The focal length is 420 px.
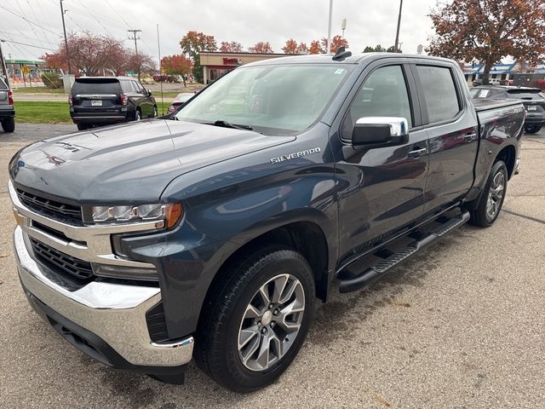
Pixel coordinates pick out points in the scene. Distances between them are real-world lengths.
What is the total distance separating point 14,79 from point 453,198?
82318mm

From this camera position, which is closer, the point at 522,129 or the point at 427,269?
the point at 427,269

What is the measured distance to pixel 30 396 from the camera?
7.54 ft

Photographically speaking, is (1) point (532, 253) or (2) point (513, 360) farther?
(1) point (532, 253)

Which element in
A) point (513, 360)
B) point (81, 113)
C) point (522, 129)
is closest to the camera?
point (513, 360)

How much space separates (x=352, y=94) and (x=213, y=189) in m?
1.31

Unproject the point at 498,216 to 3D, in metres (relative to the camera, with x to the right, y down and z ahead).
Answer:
(3.02, 0.15, 5.55)

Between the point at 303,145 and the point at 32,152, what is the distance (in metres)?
1.58

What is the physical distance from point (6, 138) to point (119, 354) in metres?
11.7

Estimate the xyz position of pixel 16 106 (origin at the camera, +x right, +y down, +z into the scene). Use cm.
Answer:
(-1259, -480, 2047)

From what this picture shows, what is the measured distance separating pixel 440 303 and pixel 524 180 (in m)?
5.73

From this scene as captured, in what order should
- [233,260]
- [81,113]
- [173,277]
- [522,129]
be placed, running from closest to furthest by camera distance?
[173,277], [233,260], [522,129], [81,113]

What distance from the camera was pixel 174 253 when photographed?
1805 mm

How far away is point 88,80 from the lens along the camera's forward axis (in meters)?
12.5

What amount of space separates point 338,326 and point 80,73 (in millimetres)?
52911

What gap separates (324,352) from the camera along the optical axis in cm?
272

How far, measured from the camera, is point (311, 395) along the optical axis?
2346mm

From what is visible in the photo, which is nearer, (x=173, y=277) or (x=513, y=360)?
(x=173, y=277)

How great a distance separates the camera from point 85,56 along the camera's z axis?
149 feet

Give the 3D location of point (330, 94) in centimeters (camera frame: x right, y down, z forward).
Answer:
(39, -73, 275)

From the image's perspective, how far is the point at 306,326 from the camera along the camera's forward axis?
101 inches

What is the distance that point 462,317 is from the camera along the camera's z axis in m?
3.15

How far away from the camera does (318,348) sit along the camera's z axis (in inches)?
108
